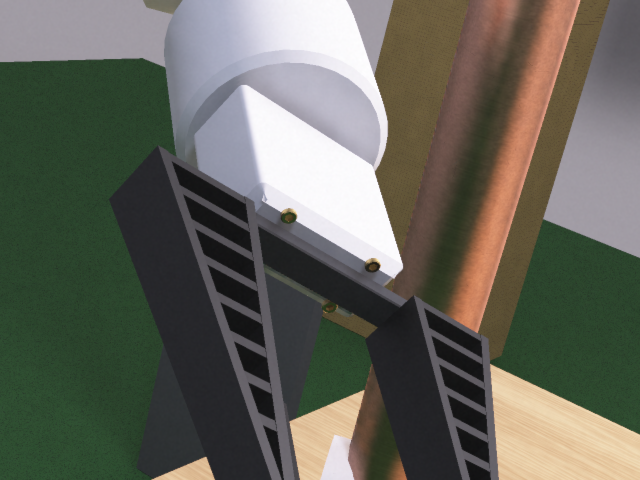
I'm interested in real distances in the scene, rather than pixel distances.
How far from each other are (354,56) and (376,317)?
0.09 metres

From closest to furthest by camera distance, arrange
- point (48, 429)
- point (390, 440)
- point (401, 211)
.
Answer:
1. point (390, 440)
2. point (48, 429)
3. point (401, 211)

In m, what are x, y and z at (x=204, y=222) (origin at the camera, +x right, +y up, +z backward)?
(-0.031, 0.005, -0.360)

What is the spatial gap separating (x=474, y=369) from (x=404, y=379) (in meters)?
0.03

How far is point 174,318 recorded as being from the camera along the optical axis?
336 mm

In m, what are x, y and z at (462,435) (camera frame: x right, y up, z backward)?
(0.040, -0.055, -0.377)

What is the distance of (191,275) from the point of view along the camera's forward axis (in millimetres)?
336

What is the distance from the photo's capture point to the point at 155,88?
20.264 feet

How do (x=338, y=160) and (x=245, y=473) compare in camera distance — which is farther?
(x=338, y=160)

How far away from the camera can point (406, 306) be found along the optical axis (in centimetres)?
41.0

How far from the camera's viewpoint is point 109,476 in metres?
2.79

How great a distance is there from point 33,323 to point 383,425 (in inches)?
112.48

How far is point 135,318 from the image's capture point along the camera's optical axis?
3605 mm

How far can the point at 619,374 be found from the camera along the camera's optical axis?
4.08 metres

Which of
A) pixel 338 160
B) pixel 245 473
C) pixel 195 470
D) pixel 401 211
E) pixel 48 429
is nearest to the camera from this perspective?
pixel 245 473

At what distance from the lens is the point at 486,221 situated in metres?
0.61

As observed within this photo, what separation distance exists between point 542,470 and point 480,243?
25.34 inches

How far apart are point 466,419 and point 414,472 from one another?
28mm

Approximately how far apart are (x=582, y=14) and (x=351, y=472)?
3.01 m

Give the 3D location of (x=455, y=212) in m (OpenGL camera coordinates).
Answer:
(0.062, 0.013, -0.612)

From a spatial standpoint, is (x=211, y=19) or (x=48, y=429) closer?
(x=211, y=19)

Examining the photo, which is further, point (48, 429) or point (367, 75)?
point (48, 429)

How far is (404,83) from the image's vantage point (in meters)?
3.68
